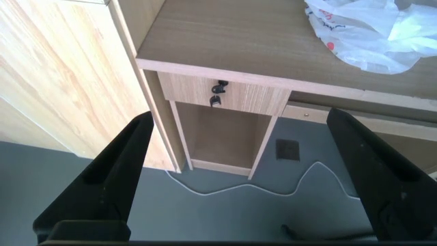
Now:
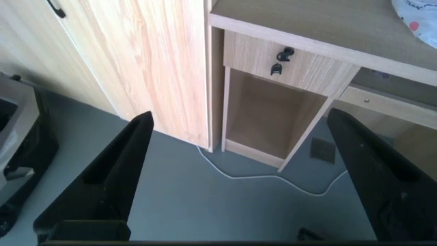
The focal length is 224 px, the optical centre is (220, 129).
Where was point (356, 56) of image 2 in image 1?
[284, 82]
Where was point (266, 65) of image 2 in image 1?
[206, 96]
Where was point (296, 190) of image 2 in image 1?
[268, 195]
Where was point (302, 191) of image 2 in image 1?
[274, 194]
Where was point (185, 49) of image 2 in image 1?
[122, 91]
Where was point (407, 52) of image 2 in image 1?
[329, 72]
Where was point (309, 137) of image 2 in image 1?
[273, 138]
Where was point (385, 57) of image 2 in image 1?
[310, 80]
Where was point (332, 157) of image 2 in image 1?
[297, 155]
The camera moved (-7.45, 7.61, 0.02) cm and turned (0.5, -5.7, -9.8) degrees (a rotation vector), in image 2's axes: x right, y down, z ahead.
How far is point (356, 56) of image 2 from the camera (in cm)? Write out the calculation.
Same point in image 1: (284, 82)
Lens distortion: small
Without the rotation = (284, 82) rotated by (-0.5, 5.7, 9.8) degrees = (316, 96)
Disparity in x = 316 - 356 = -40 px
Pixels from centre = 316 - 220 = 96 px
Depth = (focal length * move right - pixels from centre * move ahead) / disparity = (224 * (-7.45) - 96 * 0.02) / (-40) = (-1668.8 - 1.92) / (-40) = -1670.72 / (-40) = 41.8 cm
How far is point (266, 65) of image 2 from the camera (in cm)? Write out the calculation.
Same point in image 1: (206, 96)
Lens distortion: small
Without the rotation = (206, 96) rotated by (-0.5, 5.7, 9.8) degrees = (234, 98)
Disparity in y = 98 - 65 = 33 px
Pixels from centre = 98 - 129 = -31 px
Depth = (focal length * move down - pixels from centre * move ahead) / disparity = (224 * 7.61 - (-31) * 0.02) / 33 = (1704.64 - (-0.62)) / 33 = 1705.26 / 33 = 51.7 cm
